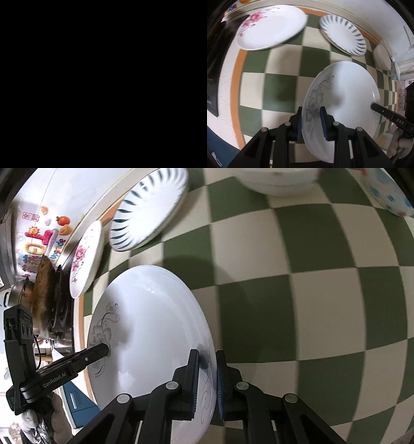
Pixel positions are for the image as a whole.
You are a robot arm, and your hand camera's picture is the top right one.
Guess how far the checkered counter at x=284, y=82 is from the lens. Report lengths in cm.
Estimated at 17.9 centimeters.
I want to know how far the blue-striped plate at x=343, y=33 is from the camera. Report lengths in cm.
Around 23.7 centimeters.
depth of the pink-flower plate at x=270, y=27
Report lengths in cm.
17.7 centimeters from the camera.
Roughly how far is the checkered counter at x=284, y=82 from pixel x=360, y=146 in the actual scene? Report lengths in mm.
Roughly 182 millimeters in a straight line.
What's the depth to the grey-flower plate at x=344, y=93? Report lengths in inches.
Roughly 6.9 inches from the viewpoint.
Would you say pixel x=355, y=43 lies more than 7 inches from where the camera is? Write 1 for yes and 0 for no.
1
